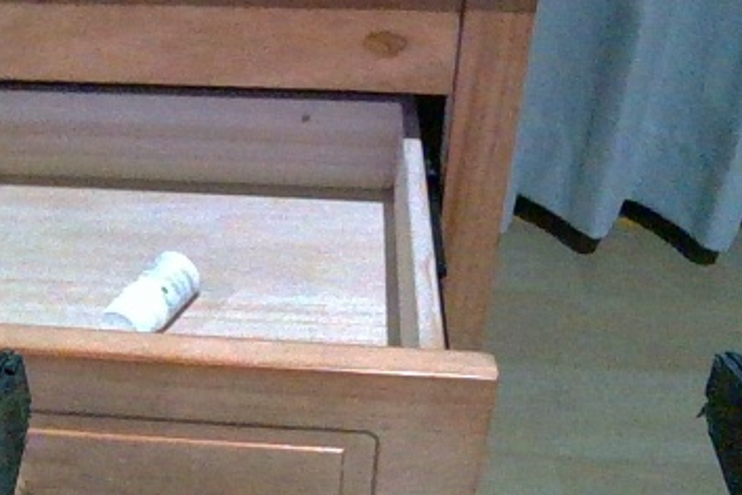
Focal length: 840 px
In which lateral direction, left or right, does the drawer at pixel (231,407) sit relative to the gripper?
left

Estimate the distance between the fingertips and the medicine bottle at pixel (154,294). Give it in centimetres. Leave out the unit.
36.6

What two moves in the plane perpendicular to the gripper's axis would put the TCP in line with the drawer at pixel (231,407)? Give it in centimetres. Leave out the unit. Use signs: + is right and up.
(-3.1, -14.8)

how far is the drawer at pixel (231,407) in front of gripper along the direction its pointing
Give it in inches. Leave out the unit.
5.8

